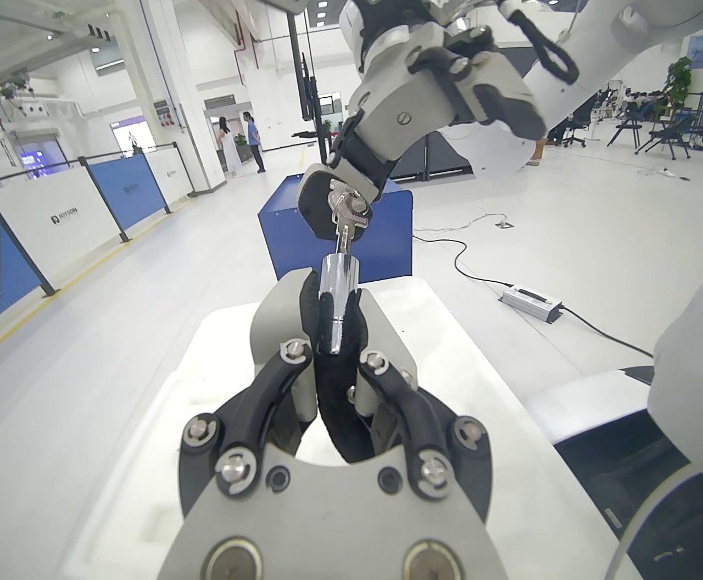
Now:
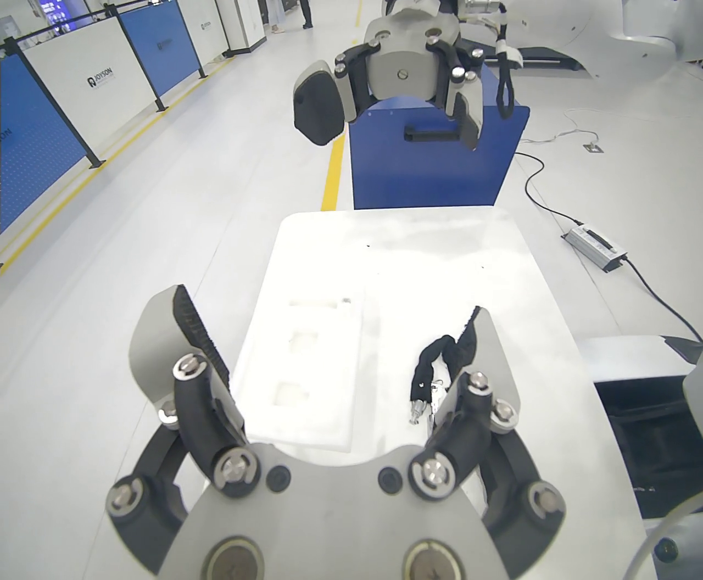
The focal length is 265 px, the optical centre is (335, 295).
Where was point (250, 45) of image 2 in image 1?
[212, 187]
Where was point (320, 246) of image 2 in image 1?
[238, 337]
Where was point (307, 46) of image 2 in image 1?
[262, 185]
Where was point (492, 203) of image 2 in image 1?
[410, 274]
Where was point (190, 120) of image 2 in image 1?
[151, 248]
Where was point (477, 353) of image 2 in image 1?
moved
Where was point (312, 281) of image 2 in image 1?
[220, 374]
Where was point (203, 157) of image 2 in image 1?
[159, 277]
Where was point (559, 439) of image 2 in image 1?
[521, 520]
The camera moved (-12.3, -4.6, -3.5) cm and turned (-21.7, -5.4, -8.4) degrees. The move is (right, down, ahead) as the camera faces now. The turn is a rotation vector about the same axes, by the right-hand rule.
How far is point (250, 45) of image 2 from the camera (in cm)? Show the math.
Same point in image 1: (212, 187)
Lens distortion: too large to triangulate
Estimated depth ≈ 474.9 cm
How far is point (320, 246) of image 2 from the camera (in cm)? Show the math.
Same point in image 1: (238, 337)
Lens distortion: small
Corrected for the turn = (238, 337) rotated by (21.7, 5.4, 8.4) degrees = (266, 223)
Disparity in x = 266 − 320 = -54 px
Pixels from centre = 266 − 335 = -69 px
Depth = (focal length × move right − pixels from centre × move ahead) / disparity = (265 × (-12.3) − (-69) × (-3.5)) / (-54) = (-3259.5 − 241.5) / (-54) = -3501 / (-54) = 64.8 cm
